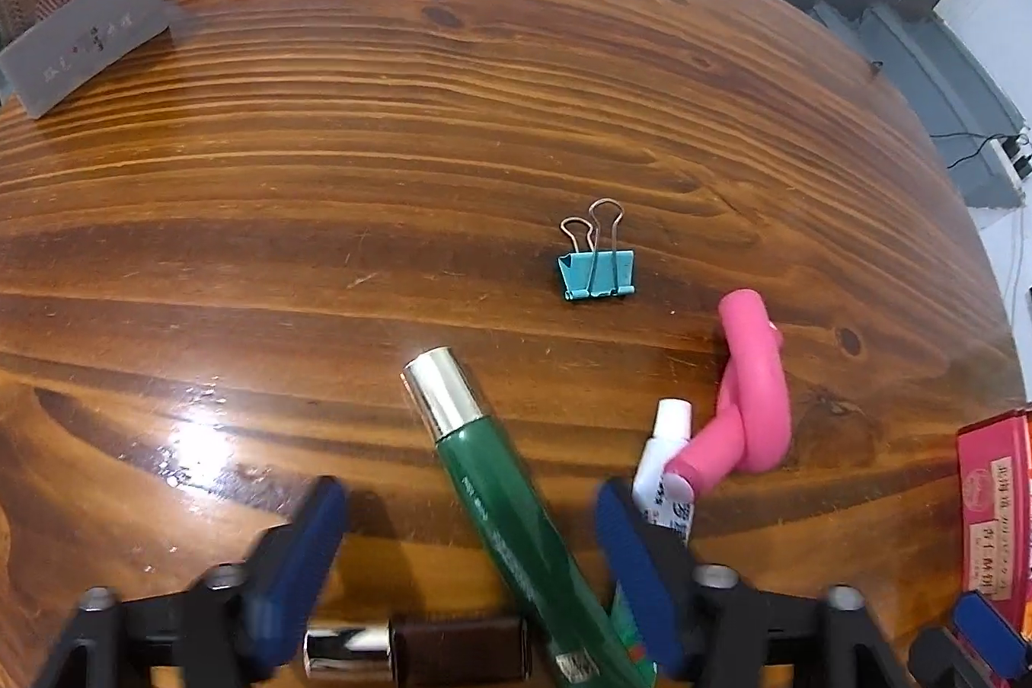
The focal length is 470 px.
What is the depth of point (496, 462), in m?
0.12
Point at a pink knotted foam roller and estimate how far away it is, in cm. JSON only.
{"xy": [753, 398], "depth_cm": 12.2}
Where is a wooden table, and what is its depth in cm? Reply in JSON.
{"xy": [327, 192], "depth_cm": 16.2}
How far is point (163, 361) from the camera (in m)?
0.13
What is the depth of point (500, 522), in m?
0.12
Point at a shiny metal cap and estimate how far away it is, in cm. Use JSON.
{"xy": [350, 651], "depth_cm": 10.1}
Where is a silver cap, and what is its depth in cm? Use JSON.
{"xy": [444, 393], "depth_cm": 12.7}
